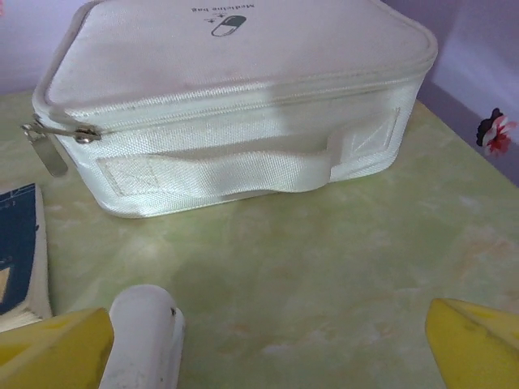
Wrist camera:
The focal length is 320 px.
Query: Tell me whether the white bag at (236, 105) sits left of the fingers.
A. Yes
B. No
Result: A
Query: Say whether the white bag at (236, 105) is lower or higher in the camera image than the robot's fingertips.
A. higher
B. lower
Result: A
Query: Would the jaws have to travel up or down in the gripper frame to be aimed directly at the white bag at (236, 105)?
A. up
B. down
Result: A
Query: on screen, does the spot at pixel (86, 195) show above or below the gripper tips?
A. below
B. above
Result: B
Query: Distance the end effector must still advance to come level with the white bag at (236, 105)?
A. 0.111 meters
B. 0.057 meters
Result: A
